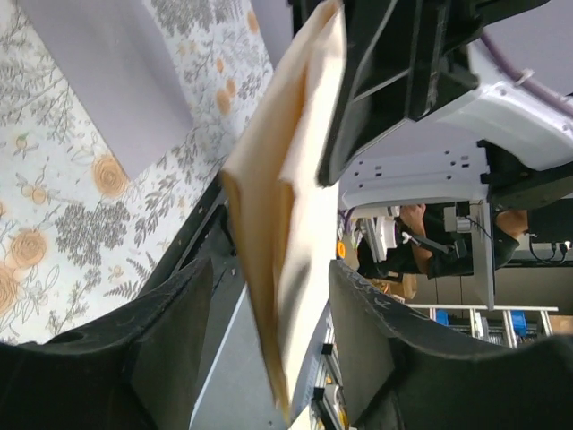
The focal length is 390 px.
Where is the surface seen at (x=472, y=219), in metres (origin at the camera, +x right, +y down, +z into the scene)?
(0.511, 0.011, 1.073)

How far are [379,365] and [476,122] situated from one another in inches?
13.11

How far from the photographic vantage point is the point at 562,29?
64.5 centimetres

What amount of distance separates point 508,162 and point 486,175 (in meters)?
0.03

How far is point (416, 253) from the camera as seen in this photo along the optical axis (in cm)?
171.6

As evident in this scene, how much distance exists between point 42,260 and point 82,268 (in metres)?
0.04

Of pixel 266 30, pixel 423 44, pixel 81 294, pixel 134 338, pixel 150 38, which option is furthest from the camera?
pixel 266 30

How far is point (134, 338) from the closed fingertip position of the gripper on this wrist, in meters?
0.08

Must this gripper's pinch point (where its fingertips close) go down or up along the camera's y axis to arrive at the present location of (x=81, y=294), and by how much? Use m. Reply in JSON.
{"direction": "down", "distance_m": 0.049}

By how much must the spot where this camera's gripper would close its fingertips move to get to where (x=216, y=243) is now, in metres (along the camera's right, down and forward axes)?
(-0.091, 0.019, 0.383)

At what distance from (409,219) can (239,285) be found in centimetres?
122.5

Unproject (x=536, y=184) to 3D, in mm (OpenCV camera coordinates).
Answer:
(268, -32, 419)

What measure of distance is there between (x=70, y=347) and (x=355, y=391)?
6.8 centimetres

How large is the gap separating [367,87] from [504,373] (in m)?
0.14

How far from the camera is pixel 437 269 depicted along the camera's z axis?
1663 millimetres

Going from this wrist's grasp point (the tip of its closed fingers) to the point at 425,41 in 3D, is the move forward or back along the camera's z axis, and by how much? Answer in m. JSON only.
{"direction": "forward", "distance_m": 0.026}

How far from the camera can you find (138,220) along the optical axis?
1.310 feet

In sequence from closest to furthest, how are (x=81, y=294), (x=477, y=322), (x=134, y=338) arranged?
1. (x=134, y=338)
2. (x=81, y=294)
3. (x=477, y=322)

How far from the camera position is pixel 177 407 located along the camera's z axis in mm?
93

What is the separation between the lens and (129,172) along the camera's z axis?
1.287 ft

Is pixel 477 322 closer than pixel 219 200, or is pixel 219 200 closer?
pixel 219 200

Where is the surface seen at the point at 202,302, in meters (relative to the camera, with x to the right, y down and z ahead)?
(-0.027, 0.028, 0.124)

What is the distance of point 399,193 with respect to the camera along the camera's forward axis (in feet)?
1.66

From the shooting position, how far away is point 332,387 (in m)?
0.90

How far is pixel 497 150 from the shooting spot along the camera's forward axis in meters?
0.46

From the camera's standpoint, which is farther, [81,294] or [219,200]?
[219,200]
